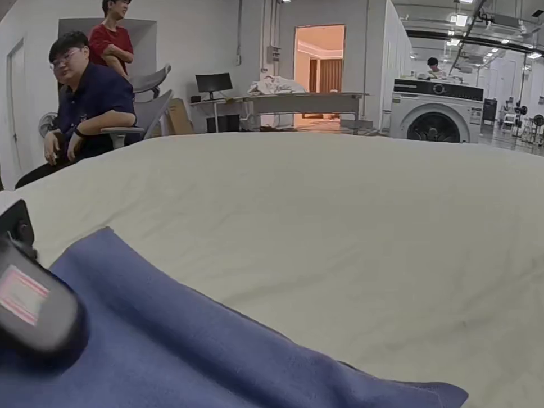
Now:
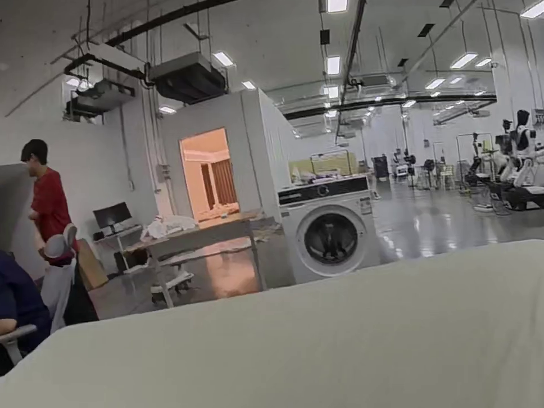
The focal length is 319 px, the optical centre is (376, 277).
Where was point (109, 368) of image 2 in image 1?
[205, 151]
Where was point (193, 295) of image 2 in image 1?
hidden
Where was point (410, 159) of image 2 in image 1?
[521, 111]
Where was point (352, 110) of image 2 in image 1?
[475, 45]
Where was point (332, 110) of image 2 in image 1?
[455, 40]
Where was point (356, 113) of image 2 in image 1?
[479, 49]
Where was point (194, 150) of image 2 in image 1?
[307, 42]
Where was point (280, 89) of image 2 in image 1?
[407, 5]
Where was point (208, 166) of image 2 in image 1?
[317, 62]
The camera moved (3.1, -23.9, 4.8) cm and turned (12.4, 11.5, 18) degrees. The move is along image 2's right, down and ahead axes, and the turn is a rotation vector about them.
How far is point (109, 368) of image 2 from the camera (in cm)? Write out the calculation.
Same point in image 1: (205, 151)
Lens distortion: too large to triangulate
Depth ≈ 60.3 cm
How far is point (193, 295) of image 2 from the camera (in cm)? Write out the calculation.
Same point in image 1: hidden, so can't triangulate
Depth ≈ 292.3 cm
